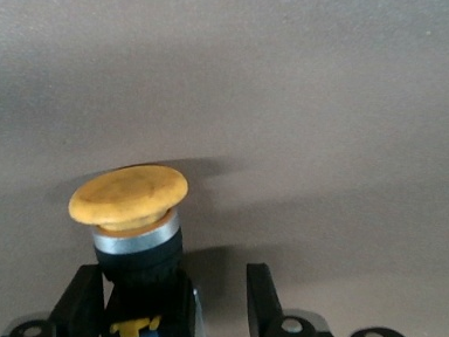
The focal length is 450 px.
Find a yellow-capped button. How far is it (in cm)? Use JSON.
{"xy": [129, 198], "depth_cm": 13.7}
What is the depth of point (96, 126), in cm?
16.2
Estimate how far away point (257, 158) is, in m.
0.164
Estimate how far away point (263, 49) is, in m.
0.155
